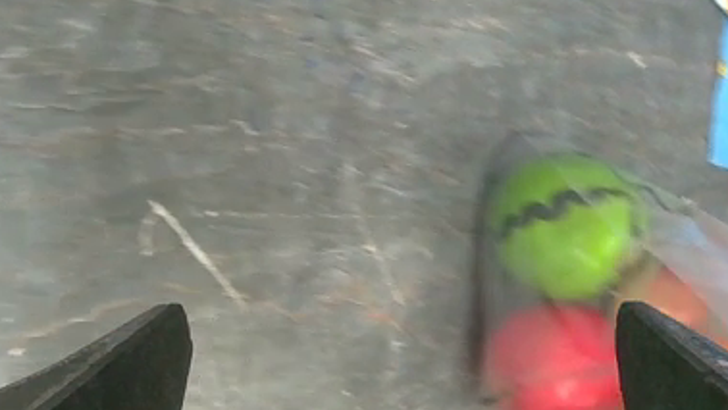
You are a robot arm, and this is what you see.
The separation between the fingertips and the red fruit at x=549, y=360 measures 10.0 inches.
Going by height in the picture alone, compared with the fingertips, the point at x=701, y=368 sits lower.
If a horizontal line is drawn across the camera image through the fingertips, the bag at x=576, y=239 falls above it.
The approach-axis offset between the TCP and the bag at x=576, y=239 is 6.0 inches.
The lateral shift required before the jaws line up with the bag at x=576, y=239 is 3.4 inches to the right.
